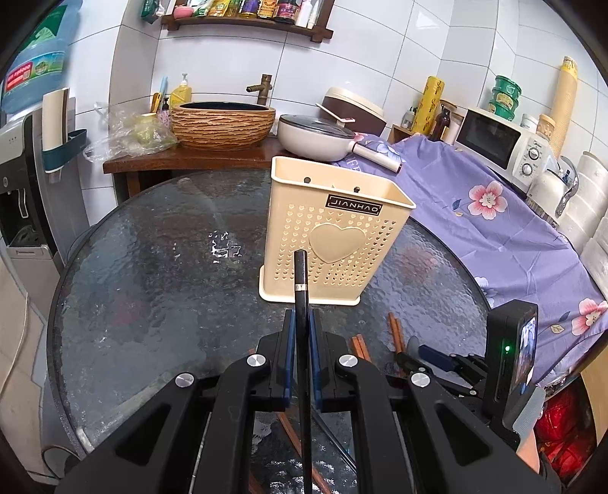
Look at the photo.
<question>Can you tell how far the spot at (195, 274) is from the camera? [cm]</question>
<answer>28.4</answer>
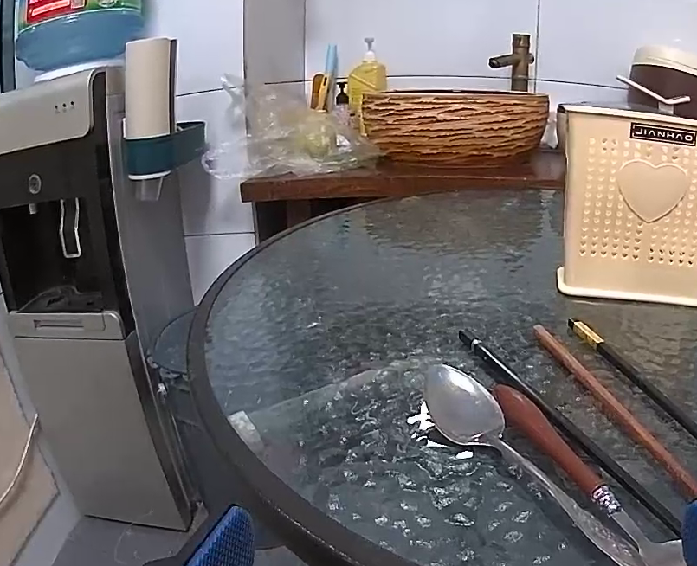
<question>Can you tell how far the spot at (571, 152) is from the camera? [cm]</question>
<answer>37.4</answer>
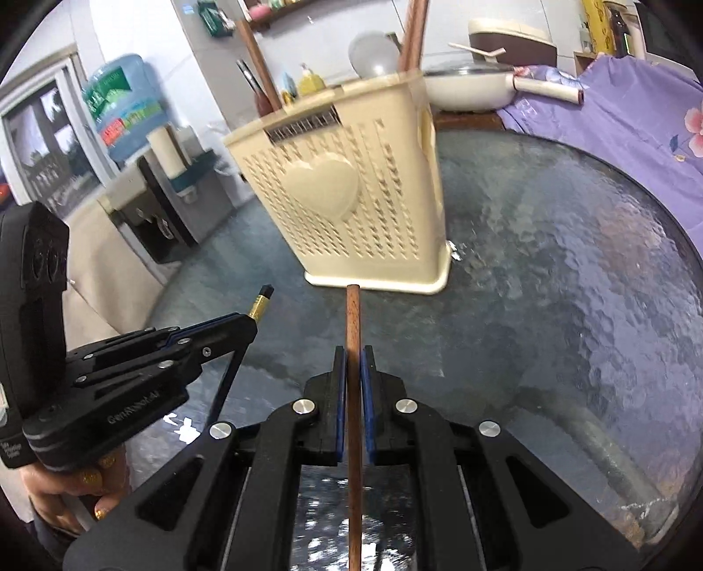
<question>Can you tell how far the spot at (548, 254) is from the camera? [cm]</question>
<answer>19.1</answer>
